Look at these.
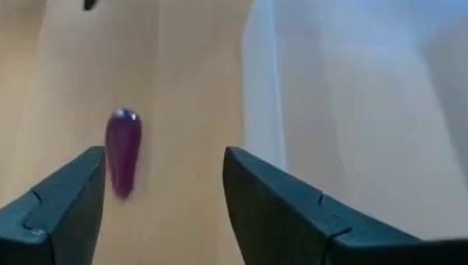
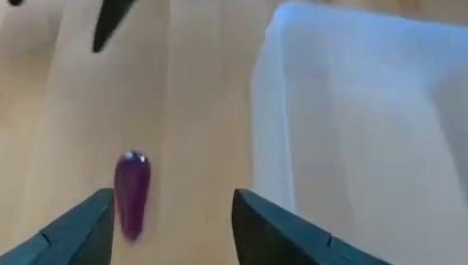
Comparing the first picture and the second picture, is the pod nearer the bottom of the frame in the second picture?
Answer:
yes
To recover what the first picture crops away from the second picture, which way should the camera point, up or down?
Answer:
up
